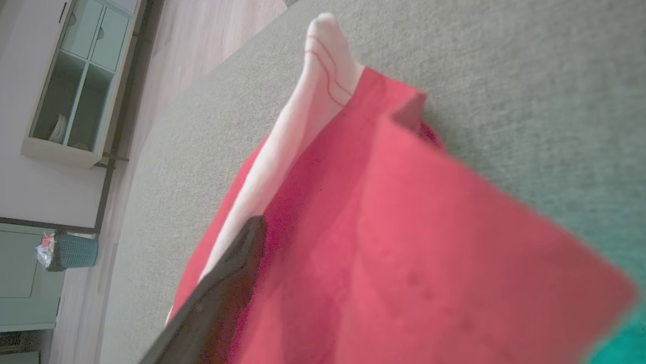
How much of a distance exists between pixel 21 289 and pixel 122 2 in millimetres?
2410

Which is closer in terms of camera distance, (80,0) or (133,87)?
(80,0)

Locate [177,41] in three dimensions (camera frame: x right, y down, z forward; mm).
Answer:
(-822, -789, 1608)

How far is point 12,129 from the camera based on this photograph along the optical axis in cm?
156.6

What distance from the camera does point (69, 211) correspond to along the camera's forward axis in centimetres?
173.1

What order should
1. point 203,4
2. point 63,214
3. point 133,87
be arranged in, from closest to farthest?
point 203,4 < point 63,214 < point 133,87

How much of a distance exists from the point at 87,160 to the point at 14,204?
467 mm

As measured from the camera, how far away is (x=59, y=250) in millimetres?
1643

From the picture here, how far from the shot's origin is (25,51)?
5.407ft

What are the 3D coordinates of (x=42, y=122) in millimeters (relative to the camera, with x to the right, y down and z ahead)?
(-1565, -332, 1509)

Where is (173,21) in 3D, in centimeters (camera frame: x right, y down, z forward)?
(-91.1, -97.7, 174.1)

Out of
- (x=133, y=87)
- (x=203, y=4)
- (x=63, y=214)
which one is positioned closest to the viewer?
(x=203, y=4)

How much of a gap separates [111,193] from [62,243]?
0.409 meters

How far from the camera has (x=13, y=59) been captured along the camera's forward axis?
160.1 centimetres

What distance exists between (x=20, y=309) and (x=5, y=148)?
1.575 m

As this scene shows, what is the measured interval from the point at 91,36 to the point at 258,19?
1391mm

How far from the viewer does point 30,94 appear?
5.392ft

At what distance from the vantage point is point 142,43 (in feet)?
7.180

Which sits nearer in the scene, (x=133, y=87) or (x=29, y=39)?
(x=29, y=39)

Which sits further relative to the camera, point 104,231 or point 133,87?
point 133,87

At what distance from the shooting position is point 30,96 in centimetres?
164.6

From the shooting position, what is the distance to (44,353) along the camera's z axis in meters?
2.468

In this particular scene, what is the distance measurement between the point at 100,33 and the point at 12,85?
593 mm
